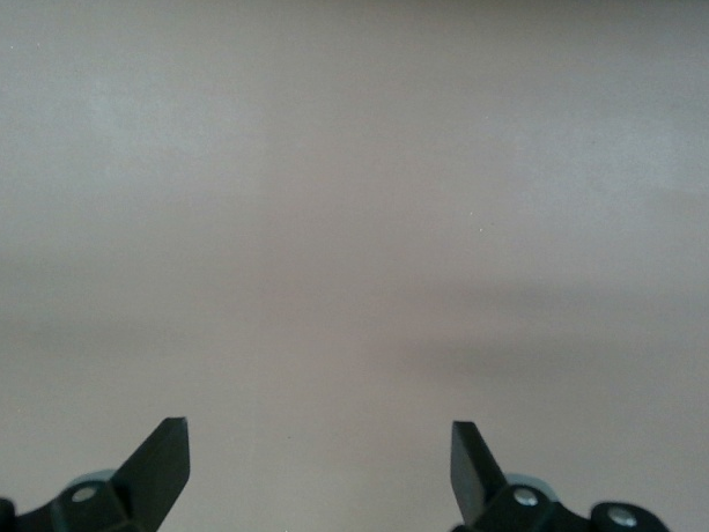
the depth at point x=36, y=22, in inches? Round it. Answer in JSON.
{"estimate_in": 19}
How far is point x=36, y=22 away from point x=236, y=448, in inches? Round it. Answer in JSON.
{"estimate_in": 22}
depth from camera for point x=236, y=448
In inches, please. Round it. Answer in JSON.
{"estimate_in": 23}
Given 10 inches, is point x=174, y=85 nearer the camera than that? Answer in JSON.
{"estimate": false}
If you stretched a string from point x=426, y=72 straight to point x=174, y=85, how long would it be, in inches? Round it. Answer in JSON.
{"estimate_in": 11}
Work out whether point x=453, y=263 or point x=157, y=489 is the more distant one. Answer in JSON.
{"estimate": "point x=453, y=263"}
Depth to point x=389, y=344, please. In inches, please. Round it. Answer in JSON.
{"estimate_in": 22}
